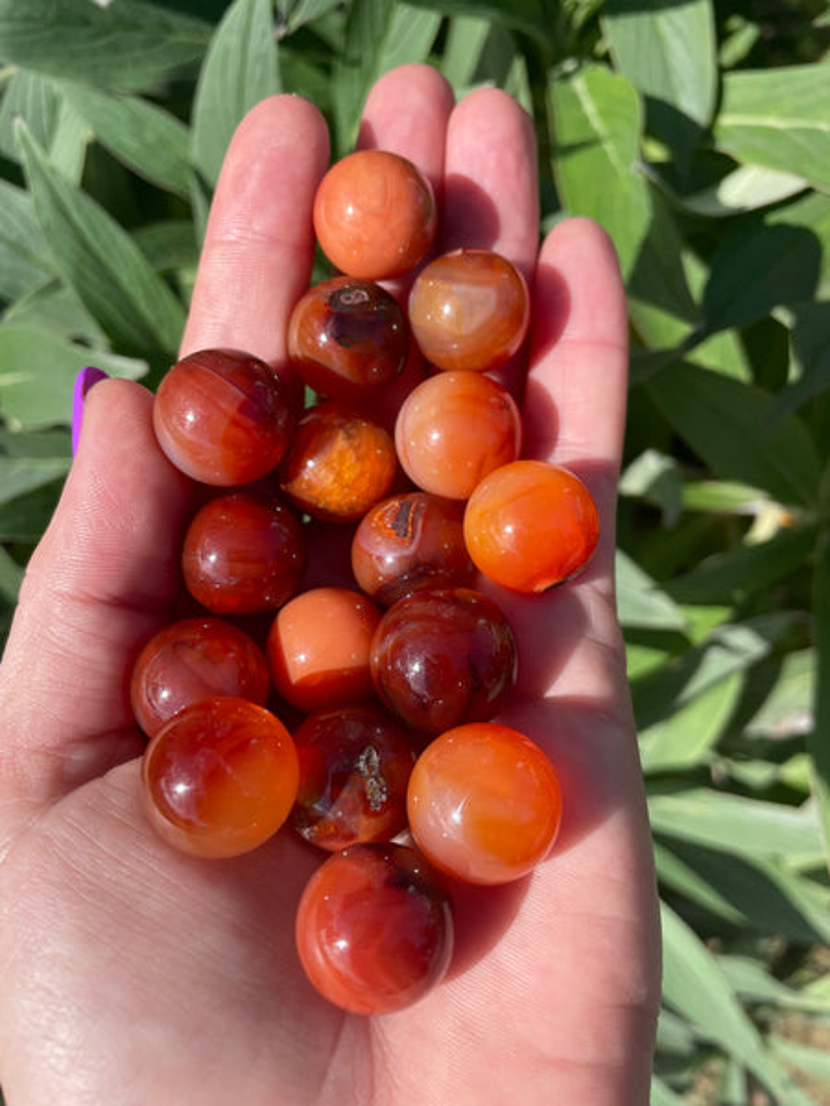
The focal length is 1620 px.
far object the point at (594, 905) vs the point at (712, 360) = the point at (712, 360)
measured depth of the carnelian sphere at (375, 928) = 209 millimeters
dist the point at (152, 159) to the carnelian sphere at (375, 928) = 142 millimeters
